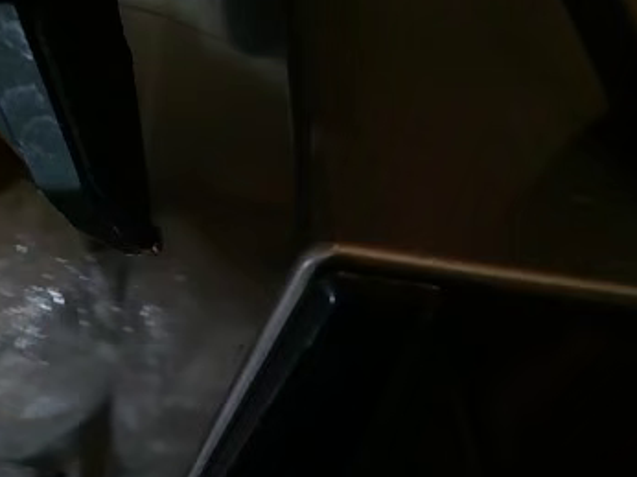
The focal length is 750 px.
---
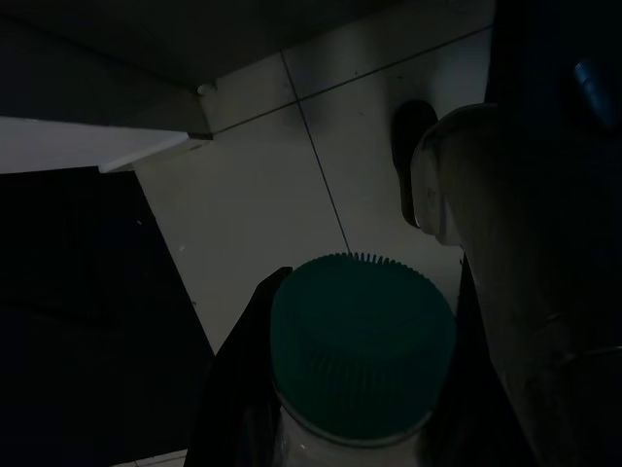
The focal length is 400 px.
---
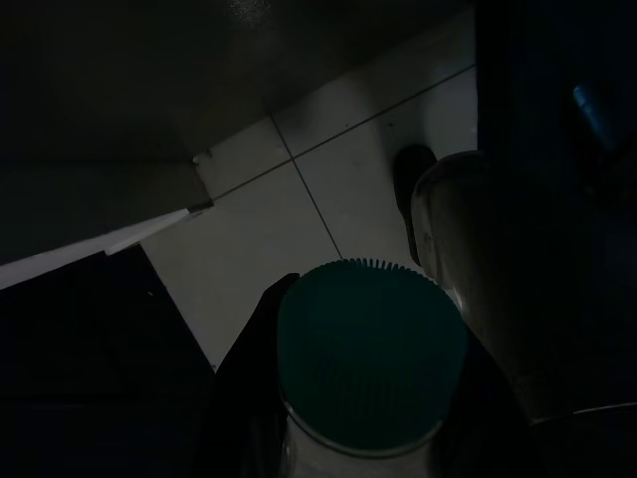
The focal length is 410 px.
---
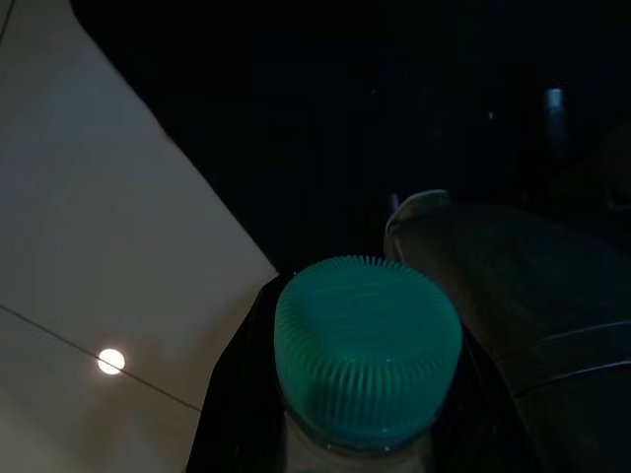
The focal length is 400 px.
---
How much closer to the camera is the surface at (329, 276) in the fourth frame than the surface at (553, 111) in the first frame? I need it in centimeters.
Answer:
2.3 cm
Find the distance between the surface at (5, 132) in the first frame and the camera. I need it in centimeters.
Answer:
7.3 cm
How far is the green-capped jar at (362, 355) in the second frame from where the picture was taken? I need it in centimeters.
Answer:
6.5 cm
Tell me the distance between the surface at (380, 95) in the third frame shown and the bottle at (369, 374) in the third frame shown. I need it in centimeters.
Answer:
56.4 cm
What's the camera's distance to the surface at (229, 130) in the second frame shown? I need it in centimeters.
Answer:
62.6 cm
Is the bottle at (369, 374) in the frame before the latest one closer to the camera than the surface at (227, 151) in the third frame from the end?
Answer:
yes
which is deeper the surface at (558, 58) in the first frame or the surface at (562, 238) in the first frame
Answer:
the surface at (558, 58) in the first frame
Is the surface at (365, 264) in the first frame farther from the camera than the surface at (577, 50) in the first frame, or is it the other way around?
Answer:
the surface at (577, 50) in the first frame
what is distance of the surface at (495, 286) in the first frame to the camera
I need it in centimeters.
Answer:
7.8 cm
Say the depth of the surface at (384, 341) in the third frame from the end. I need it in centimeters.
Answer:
6.6 cm
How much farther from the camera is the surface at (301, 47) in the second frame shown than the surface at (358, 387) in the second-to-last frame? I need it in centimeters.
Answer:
51.6 cm
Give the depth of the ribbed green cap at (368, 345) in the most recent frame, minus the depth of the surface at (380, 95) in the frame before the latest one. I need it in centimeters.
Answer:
-51.4 cm
